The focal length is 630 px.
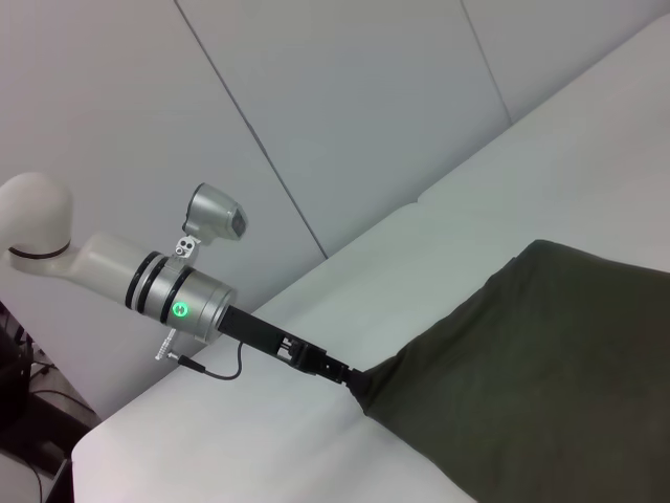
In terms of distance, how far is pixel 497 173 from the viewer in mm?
914

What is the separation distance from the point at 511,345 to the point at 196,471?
34.3 cm

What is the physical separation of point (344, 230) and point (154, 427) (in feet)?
1.315

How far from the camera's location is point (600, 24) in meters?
1.083

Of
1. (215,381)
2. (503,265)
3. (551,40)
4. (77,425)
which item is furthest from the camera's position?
(77,425)

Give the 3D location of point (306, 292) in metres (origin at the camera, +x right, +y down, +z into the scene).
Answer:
(-0.049, 0.056, 0.902)

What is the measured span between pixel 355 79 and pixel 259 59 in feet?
0.485

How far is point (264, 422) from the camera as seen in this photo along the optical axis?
0.667 meters

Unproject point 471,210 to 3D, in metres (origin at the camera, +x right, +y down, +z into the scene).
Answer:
(0.176, -0.059, 0.854)

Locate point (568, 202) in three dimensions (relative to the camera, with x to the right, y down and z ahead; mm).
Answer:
(261, -58, 731)

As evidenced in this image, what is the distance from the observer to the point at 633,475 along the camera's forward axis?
390 mm

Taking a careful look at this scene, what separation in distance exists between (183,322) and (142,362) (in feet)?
1.485

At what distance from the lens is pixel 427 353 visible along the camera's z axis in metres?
0.605

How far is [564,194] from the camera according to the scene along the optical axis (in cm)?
75.4

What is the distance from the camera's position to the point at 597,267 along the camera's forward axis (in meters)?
0.592

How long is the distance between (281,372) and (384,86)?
0.468 meters

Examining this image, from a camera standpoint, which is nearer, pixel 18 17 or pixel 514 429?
pixel 514 429

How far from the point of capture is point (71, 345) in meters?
0.873

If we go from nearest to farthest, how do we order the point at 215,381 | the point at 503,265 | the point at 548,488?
the point at 548,488 → the point at 503,265 → the point at 215,381

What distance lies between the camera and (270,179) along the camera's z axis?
3.030ft

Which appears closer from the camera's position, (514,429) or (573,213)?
(514,429)

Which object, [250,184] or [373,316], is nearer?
[373,316]

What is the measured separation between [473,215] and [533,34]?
390mm
